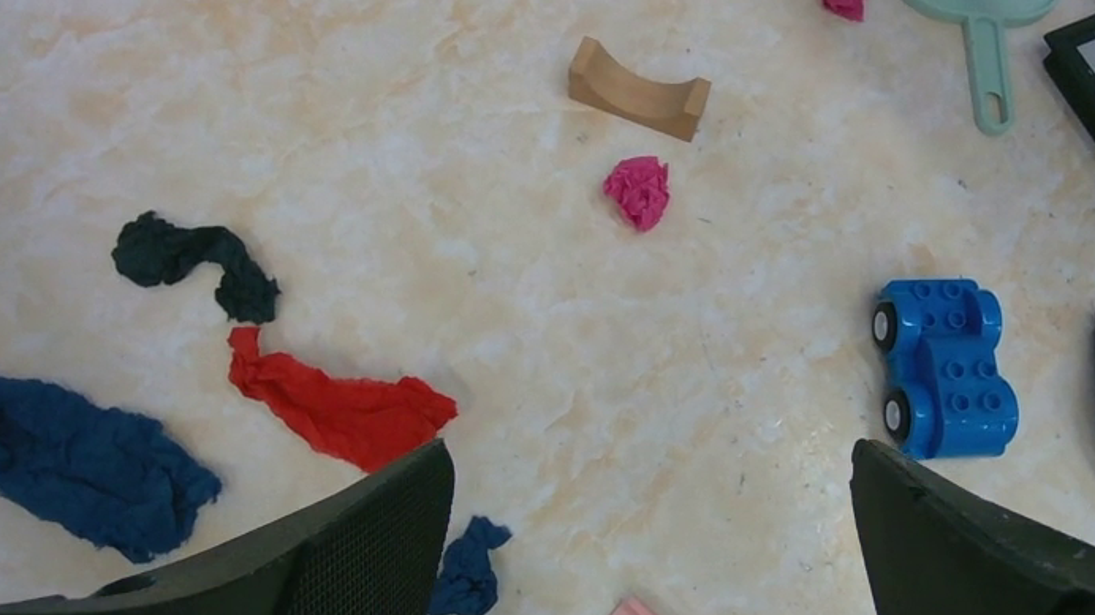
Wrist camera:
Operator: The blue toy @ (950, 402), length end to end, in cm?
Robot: 9.4
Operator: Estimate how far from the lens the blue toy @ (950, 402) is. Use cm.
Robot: 32.5
